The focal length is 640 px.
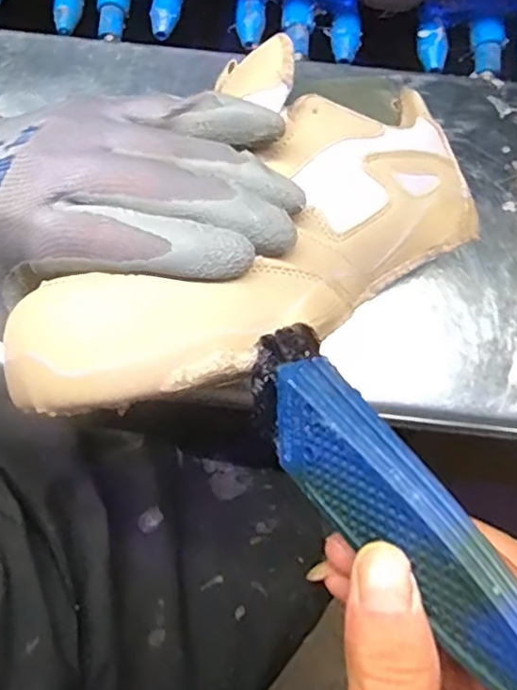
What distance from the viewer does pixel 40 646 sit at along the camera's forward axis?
13.73 inches

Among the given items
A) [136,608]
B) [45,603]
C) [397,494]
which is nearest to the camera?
[397,494]

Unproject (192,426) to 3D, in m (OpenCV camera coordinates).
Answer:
(-0.051, 0.059, 0.498)

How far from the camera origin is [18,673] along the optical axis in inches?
13.32

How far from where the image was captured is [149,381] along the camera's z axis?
21.6 centimetres

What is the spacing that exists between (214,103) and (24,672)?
0.957ft

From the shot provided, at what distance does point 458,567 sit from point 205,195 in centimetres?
13.6

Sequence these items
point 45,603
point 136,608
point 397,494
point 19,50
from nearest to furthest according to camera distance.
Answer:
point 397,494 < point 45,603 < point 19,50 < point 136,608

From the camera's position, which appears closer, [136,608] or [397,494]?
[397,494]

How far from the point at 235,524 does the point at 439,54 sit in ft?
1.288

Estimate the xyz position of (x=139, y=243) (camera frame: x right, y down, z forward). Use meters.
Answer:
(-0.040, -0.035, 0.211)

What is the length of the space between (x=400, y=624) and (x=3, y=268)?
7.06 inches

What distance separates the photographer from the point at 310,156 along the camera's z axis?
27.9cm

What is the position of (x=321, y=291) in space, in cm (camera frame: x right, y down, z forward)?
(2.5, -2.2, 25.6)

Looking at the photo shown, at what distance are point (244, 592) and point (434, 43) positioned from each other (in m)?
0.431

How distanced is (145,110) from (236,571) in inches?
14.38

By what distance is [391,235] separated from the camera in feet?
0.975

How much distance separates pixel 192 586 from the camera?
1.575 ft

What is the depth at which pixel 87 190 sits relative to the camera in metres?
0.219

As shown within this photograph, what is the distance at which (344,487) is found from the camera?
0.695 ft

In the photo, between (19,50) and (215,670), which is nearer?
(19,50)

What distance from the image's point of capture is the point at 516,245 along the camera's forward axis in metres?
0.407

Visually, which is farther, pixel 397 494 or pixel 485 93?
pixel 485 93
